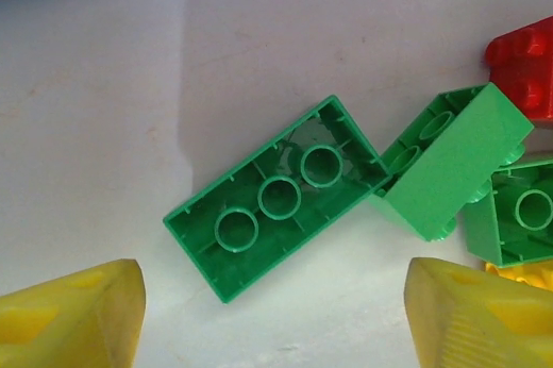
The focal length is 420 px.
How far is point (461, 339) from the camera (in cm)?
6.8
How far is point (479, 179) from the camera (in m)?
0.121
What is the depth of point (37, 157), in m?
0.142
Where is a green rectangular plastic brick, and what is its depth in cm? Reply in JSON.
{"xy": [278, 200], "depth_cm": 13.1}
